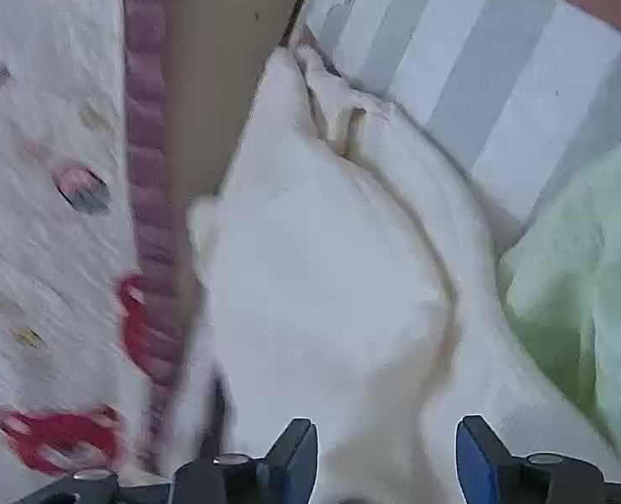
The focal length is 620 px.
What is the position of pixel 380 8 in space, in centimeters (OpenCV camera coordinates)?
(5.3, -20.1, 49.4)

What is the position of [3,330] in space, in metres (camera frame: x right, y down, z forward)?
(-0.473, 0.112, 0.888)

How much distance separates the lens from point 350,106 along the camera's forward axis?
0.48 m

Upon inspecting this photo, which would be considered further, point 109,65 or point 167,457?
point 167,457

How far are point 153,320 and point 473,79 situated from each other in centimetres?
68.2

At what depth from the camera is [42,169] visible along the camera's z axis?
0.74 m

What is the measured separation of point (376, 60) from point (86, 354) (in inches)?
26.87

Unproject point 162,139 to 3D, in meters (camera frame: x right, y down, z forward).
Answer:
(-0.180, -0.135, 0.743)

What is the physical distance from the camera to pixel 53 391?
981 millimetres

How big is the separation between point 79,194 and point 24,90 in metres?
0.16

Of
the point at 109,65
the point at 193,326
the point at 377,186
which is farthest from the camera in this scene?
the point at 193,326

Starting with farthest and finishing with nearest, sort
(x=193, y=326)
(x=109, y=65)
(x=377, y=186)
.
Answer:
1. (x=193, y=326)
2. (x=109, y=65)
3. (x=377, y=186)

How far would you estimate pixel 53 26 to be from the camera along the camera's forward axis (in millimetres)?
636

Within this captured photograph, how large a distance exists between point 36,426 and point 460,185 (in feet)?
3.13

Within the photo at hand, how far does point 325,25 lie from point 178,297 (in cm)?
46.3

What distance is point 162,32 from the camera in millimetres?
650

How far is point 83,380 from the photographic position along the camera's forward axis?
973 millimetres

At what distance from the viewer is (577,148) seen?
0.27 m

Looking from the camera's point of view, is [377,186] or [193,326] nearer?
[377,186]

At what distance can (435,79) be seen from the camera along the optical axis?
1.301ft

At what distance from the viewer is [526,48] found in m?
0.32

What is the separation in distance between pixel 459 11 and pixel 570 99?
13.7 centimetres
